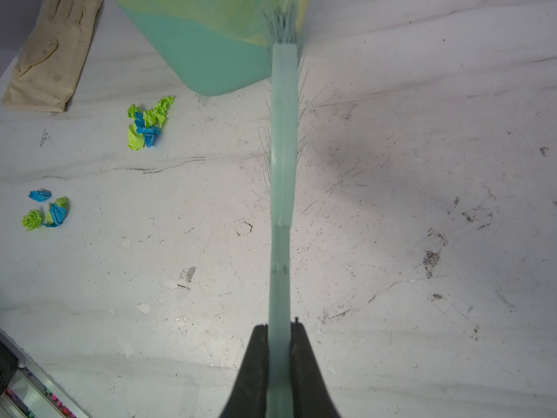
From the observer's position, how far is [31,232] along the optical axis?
0.34m

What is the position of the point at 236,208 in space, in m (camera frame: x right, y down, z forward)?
(-0.055, -0.001, 0.302)

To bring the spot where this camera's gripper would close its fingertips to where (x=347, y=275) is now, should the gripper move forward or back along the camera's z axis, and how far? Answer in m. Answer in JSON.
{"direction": "forward", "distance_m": 0.171}

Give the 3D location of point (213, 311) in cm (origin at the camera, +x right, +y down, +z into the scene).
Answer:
(-7.7, 11.3, 28.1)

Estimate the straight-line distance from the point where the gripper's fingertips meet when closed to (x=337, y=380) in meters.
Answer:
0.20

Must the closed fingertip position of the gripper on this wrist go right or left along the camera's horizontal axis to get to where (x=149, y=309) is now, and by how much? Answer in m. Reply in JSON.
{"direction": "left", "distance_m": 0.159}

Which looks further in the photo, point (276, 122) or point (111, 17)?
point (111, 17)

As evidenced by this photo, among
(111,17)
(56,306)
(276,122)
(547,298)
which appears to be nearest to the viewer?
(276,122)

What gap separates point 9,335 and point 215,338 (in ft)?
0.97

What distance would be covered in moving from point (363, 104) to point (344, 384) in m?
0.30

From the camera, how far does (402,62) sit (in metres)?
0.30

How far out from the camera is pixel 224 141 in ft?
1.06

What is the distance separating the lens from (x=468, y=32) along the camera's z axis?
298 millimetres

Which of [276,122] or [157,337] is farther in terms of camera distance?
[157,337]

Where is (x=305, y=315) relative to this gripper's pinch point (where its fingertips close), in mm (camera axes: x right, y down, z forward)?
(31, 62, 170)

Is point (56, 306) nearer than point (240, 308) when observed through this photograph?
No

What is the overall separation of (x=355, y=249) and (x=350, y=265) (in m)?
0.02

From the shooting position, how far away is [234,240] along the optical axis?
29.4 centimetres

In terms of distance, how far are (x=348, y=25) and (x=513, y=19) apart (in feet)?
0.66

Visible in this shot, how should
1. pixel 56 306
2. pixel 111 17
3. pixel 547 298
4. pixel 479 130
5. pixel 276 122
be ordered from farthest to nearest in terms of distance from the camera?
pixel 111 17
pixel 56 306
pixel 479 130
pixel 547 298
pixel 276 122

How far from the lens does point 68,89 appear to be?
0.38 metres

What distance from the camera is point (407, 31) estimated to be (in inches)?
12.28

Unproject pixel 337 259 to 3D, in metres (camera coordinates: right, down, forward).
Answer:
(0.068, 0.054, 0.271)

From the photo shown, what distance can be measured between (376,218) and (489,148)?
0.15 m

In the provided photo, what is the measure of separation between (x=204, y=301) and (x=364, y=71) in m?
0.34

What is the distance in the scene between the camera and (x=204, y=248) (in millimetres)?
298

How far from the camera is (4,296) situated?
0.33 metres
